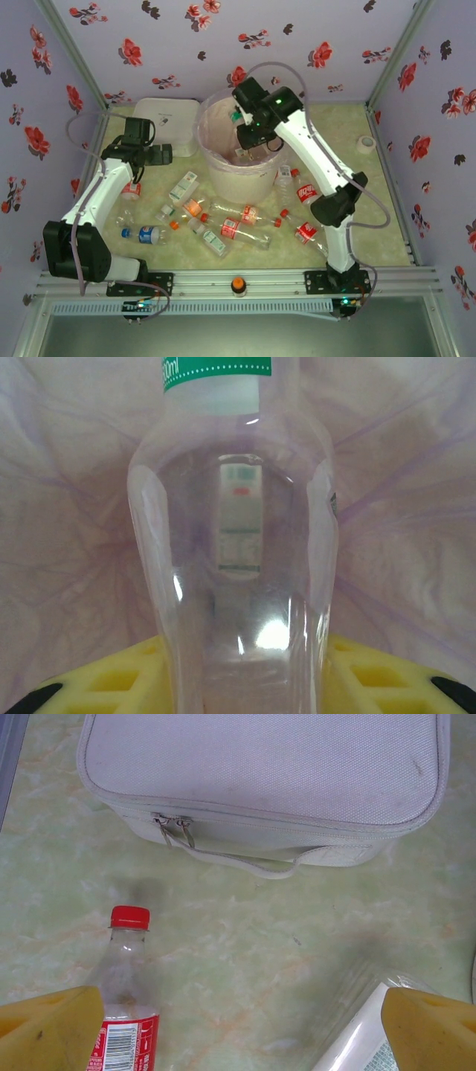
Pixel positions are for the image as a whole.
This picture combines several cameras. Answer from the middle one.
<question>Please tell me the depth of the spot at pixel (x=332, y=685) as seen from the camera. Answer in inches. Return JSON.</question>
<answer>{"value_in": 2.7}</answer>
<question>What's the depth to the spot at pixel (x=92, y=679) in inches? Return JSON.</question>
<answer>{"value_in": 2.7}</answer>
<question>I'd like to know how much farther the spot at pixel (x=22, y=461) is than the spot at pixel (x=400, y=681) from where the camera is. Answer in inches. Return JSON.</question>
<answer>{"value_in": 3.6}</answer>
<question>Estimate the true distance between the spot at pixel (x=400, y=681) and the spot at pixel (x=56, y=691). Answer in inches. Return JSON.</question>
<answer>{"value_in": 3.0}</answer>
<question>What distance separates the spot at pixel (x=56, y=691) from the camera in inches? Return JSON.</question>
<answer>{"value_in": 2.4}</answer>
